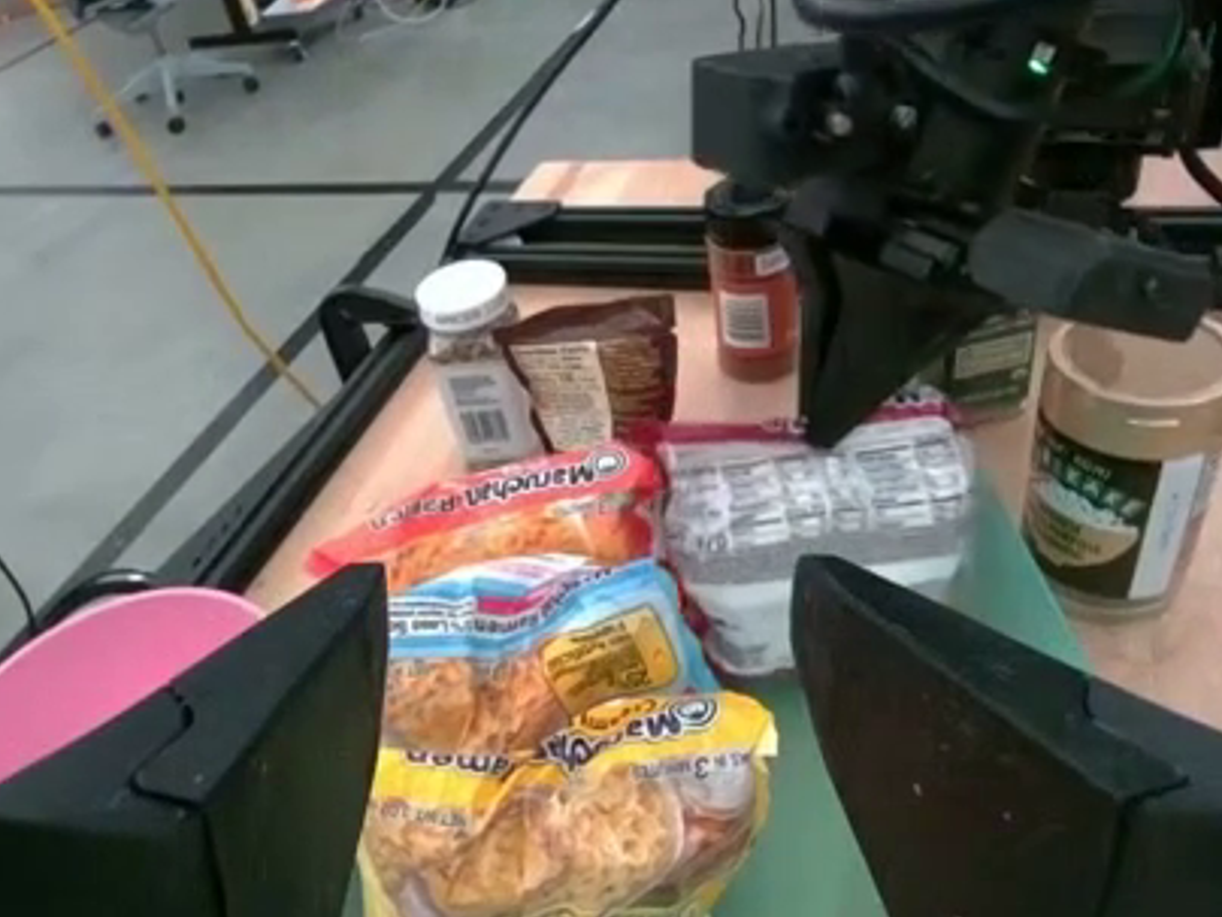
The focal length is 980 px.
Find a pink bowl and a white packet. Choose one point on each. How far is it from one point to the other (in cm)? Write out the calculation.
Pink bowl: at (74, 700), depth ≈ 39.9 cm
White packet: at (818, 516), depth ≈ 33.6 cm
Gap in the image plane ≈ 29.5 cm
Depth gap = 39.9 − 33.6 = 6.3 cm
Total distance = √(gap in the image plane² + depth gap²) = √(29.5² + 6.3²) = 30.2 cm
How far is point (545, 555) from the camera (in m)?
0.350
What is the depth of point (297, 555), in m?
0.510
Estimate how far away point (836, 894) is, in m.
0.322
